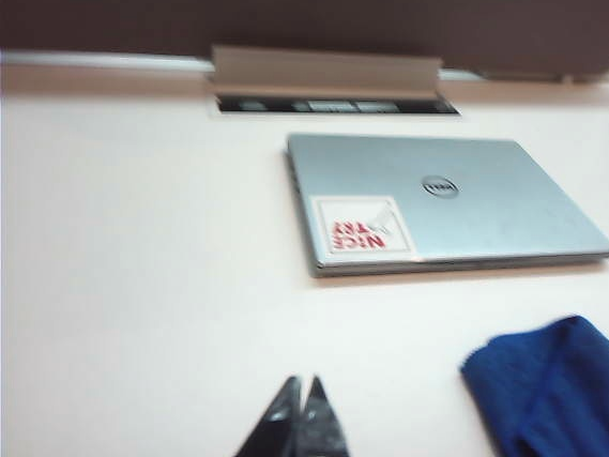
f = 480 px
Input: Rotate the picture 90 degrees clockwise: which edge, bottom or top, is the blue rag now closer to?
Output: bottom
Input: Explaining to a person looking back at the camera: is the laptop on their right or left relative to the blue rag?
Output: right
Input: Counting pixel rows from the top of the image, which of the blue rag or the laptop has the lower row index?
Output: the laptop
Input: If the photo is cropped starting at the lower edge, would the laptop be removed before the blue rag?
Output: no
